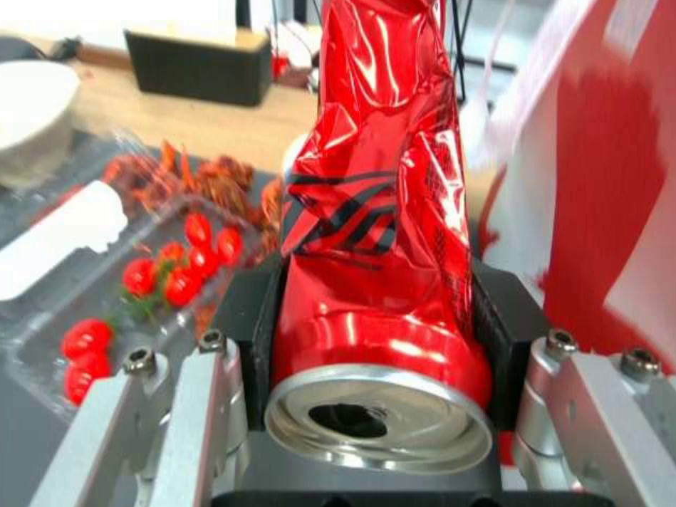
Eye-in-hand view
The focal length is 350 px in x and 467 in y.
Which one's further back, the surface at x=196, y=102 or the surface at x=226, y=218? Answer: The surface at x=196, y=102
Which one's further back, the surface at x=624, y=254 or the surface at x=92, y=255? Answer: The surface at x=92, y=255
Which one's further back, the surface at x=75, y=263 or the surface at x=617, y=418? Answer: The surface at x=75, y=263
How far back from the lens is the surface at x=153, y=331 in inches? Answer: 12.1 inches
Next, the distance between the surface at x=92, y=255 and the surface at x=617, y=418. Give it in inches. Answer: 15.9 inches
